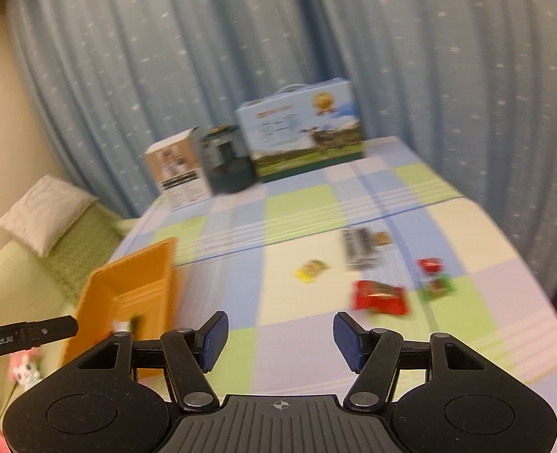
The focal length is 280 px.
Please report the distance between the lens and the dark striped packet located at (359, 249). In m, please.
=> around 0.40 m
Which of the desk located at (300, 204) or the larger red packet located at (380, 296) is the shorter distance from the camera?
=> the larger red packet
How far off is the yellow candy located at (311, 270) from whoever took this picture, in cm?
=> around 41 cm
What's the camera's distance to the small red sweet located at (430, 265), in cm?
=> around 33 cm
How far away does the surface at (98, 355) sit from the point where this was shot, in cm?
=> around 7 cm
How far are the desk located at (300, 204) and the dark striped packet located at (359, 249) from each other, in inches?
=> around 9 in
